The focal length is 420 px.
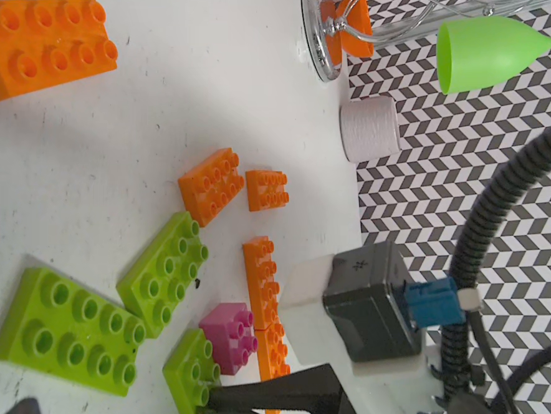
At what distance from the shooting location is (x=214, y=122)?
12.35 inches

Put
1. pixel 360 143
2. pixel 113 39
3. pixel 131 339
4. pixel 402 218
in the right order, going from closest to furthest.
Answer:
pixel 131 339
pixel 113 39
pixel 360 143
pixel 402 218

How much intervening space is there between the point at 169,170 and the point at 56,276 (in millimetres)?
109

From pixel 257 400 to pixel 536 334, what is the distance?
28.51 inches

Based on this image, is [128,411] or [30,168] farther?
[128,411]

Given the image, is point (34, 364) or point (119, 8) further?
point (119, 8)

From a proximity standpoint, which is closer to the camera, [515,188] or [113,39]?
[515,188]

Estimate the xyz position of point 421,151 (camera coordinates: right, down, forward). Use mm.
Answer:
(282, -109, 875)

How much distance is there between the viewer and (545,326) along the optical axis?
2.603ft

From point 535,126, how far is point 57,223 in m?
0.847

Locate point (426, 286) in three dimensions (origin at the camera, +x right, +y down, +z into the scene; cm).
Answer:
(5.4, 2.6, 16.9)

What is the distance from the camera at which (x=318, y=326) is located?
0.166m

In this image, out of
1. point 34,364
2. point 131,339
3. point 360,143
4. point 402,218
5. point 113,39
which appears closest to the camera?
point 34,364

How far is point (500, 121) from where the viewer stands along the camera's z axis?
822mm

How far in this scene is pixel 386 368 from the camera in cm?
16.4

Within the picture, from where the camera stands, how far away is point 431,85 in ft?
2.855

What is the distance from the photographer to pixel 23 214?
152mm

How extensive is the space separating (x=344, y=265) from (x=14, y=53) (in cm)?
14.7

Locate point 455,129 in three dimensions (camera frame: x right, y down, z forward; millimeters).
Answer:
(339, -145, 852)

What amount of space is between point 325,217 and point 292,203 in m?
0.132

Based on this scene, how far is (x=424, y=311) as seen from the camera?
6.35 inches

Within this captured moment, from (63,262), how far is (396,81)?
84.5 centimetres

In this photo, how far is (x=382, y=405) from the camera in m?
0.171
